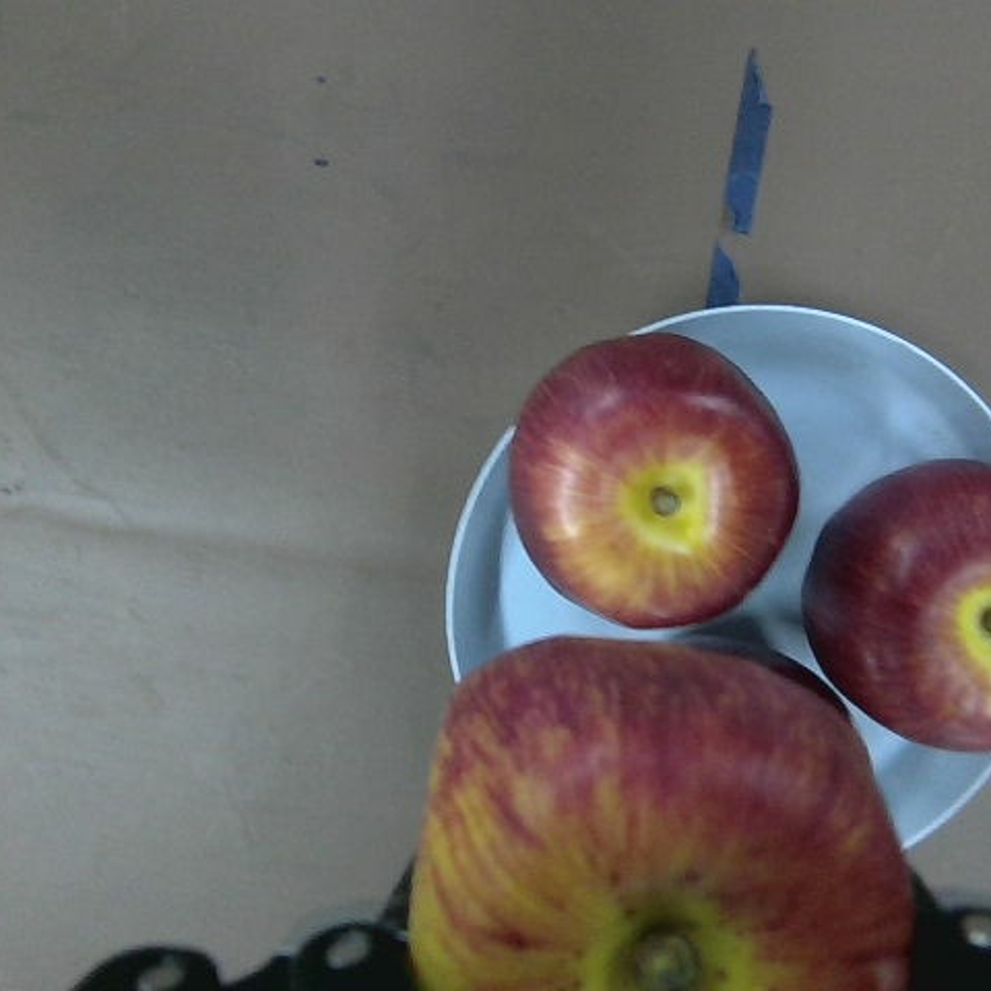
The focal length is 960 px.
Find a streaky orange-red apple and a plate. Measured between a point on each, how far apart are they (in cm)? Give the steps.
Streaky orange-red apple: at (659, 816), depth ~ 10.0 cm
Plate: at (870, 407), depth ~ 29.5 cm
Offset in the image plane ~ 10.3 cm
Depth offset = 29.5 - 10.0 = 19.5 cm
Distance = sqrt(offset in the image plane**2 + depth offset**2) = sqrt(10.3**2 + 19.5**2) = 22.1 cm
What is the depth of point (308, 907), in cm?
32.3
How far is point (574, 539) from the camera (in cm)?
23.2
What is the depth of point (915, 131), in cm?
28.7
